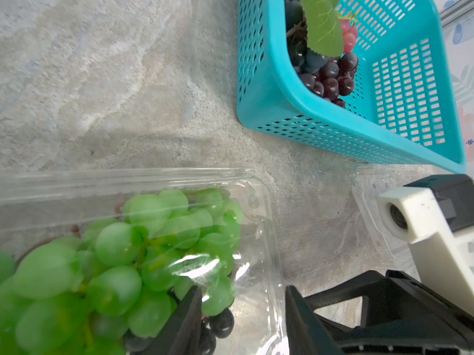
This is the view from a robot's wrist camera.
- When the container near (20, 210) is dragged toward the photo's centre, which side of it leads, right or left?
= right
- Which edge of the image, right or left, is the green leaf near (324, 26) closer to than the gripper is?
= right
- Relative to the green leaf near (324, 26), does the gripper go away from or toward it when sliding slightly left in the camera's view?
= away from
